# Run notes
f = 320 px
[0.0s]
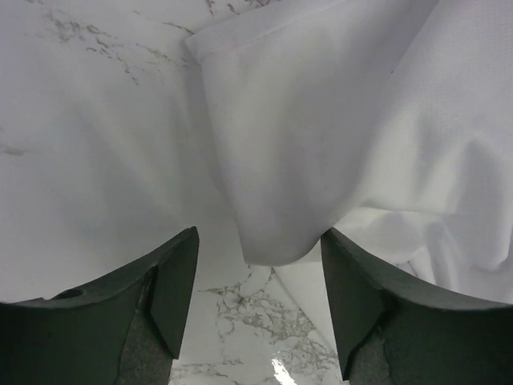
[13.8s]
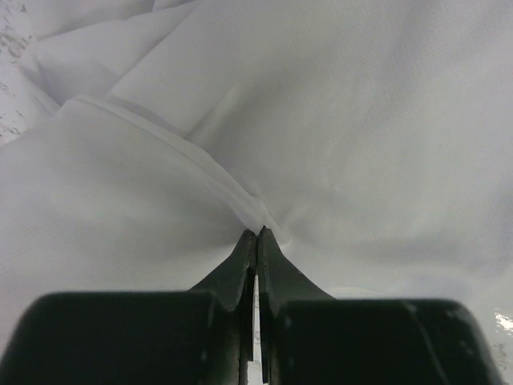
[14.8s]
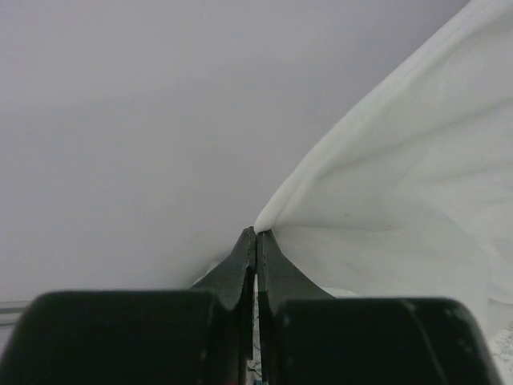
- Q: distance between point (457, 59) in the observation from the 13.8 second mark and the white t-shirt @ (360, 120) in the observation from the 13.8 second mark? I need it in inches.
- approx. 1.5 in
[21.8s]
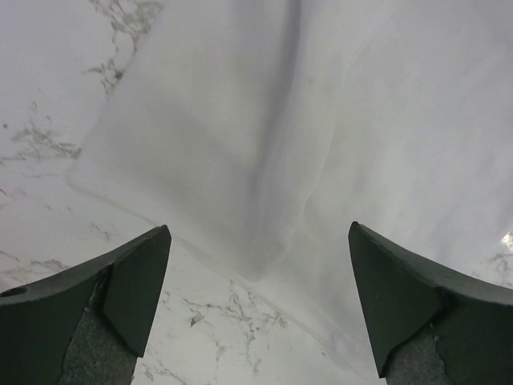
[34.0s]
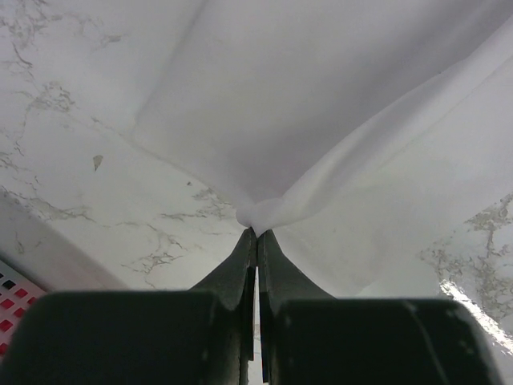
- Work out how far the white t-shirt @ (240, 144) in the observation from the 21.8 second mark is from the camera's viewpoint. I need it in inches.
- approx. 8.6 in
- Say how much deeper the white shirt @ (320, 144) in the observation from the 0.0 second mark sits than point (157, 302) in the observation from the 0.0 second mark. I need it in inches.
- approx. 1.8 in
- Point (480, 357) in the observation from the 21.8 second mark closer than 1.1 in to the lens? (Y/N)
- N
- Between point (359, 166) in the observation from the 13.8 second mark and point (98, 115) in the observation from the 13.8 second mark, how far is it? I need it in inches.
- approx. 4.3 in
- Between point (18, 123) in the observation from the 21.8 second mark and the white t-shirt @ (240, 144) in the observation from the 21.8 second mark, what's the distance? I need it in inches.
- approx. 6.1 in
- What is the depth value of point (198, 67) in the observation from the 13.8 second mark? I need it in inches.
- approx. 4.8 in
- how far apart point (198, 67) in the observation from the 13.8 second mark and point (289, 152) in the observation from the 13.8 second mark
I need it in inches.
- approx. 2.0 in
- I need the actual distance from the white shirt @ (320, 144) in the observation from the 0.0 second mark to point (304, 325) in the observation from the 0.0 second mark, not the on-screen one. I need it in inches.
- approx. 4.5 in
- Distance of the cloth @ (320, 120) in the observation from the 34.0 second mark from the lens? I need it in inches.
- approx. 7.1 in
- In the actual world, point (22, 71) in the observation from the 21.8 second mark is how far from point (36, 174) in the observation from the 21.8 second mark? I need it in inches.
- approx. 2.8 in
